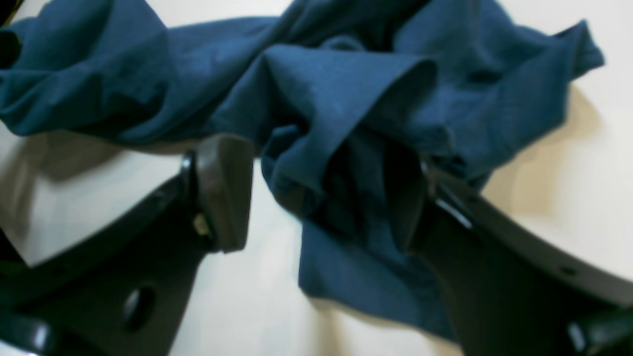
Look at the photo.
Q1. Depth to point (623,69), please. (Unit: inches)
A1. Approximately 7 in

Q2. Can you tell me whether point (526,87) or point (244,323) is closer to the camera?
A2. Point (526,87)

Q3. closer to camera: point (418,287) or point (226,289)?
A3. Point (418,287)

